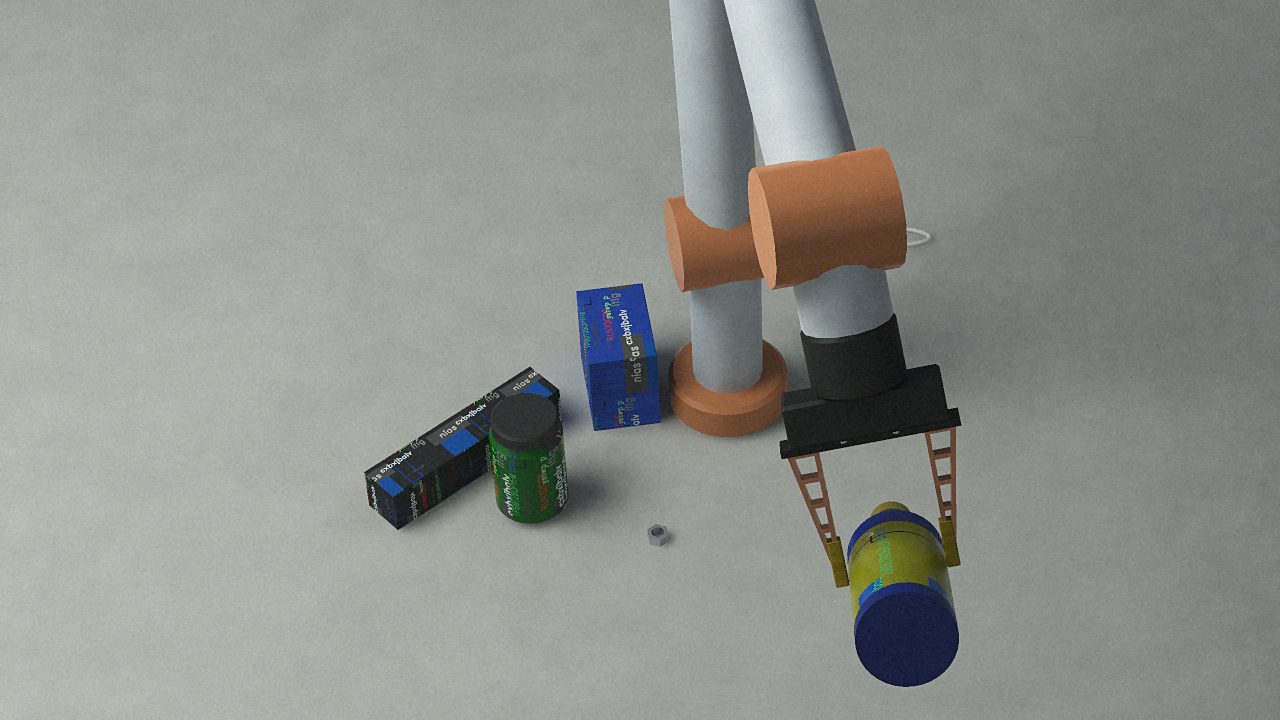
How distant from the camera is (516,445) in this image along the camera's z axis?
242.0 centimetres

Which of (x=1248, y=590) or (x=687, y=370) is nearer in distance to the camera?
(x=1248, y=590)

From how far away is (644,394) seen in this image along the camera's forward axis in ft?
8.328

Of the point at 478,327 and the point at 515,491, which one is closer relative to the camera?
the point at 515,491

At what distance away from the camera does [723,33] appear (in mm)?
2315

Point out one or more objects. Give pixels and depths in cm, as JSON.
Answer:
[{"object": "box", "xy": [618, 357], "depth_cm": 250.7}, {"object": "nut", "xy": [655, 531], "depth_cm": 247.1}]

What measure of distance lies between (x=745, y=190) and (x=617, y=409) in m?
0.252

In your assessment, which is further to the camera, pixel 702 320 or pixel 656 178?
pixel 656 178

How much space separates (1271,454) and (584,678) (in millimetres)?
617

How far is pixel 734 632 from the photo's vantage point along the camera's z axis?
2.395 m

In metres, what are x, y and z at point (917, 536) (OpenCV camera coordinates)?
(0.182, 0.115, 1.954)

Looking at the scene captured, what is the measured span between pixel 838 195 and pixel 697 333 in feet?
2.178

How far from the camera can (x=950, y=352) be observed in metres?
2.613

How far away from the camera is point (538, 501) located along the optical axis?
2463 millimetres

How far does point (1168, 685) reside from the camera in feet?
7.673

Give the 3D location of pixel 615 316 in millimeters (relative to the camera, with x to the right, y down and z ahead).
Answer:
(-21, -37, 2543)

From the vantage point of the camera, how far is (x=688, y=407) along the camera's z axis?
2539mm

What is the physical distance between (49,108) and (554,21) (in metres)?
0.502
